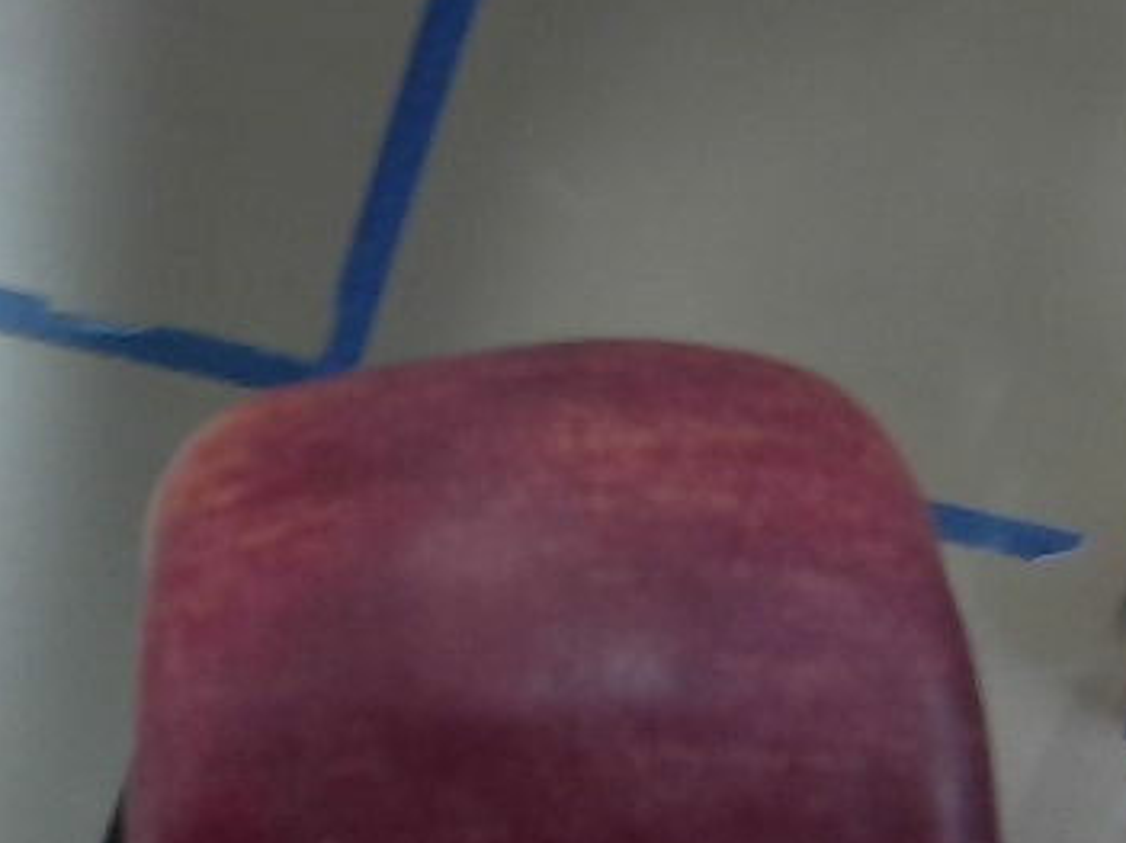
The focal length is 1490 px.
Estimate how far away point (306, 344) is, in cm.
32.2
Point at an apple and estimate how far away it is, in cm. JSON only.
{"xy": [566, 716], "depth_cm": 12.1}
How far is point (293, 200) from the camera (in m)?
0.308
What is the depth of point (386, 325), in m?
0.321
